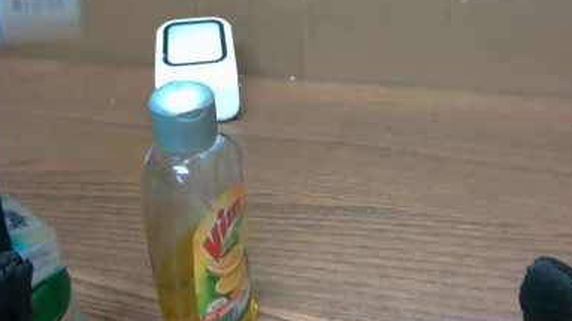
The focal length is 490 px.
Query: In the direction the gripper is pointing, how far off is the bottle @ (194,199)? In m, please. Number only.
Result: 0.121
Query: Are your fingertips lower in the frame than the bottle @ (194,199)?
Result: yes
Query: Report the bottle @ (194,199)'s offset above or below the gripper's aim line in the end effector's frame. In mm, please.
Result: 69 down
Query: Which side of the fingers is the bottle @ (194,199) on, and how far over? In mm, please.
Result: 47 left
